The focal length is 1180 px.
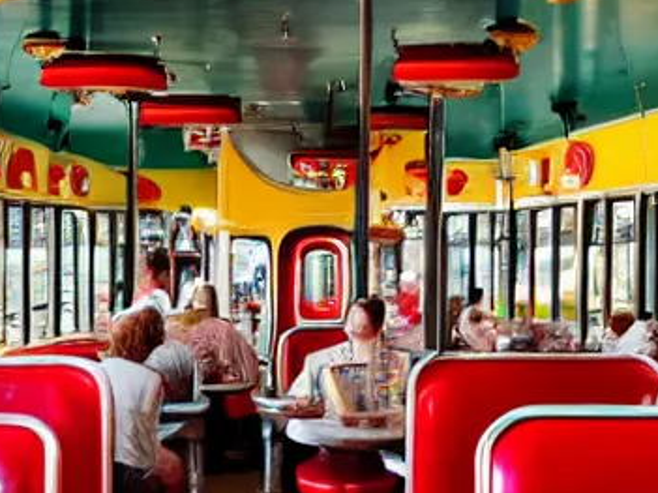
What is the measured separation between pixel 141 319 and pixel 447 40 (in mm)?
3588

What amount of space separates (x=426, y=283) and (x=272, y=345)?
489cm

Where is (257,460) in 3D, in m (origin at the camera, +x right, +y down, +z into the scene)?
(-0.52, 1.56, 8.54)

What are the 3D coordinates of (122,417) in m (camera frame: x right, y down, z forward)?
(-0.82, 0.68, 4.73)

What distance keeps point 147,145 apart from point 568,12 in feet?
28.7

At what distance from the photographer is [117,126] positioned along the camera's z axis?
1335 cm

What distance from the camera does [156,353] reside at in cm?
629

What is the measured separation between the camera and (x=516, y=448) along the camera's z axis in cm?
292

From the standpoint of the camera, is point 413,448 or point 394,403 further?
point 394,403

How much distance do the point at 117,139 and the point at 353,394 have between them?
9.51 m

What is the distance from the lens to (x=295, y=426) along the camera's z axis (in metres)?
4.85

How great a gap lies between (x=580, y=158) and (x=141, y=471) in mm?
5798

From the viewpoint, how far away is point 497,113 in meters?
11.1

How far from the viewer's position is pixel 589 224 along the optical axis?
960cm

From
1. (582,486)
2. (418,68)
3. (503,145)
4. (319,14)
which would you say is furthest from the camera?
(503,145)

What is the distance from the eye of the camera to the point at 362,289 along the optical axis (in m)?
5.77

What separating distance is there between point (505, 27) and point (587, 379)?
2064mm

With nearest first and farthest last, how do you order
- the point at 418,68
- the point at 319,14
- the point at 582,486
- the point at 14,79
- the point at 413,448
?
the point at 582,486 → the point at 413,448 → the point at 418,68 → the point at 319,14 → the point at 14,79

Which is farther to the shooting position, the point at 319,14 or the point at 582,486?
the point at 319,14

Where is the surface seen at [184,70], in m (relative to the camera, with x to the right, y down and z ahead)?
(-1.12, -1.37, 9.42)

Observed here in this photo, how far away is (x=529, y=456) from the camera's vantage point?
2.91 metres

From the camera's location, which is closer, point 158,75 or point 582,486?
point 582,486

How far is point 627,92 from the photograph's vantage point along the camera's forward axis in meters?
9.11
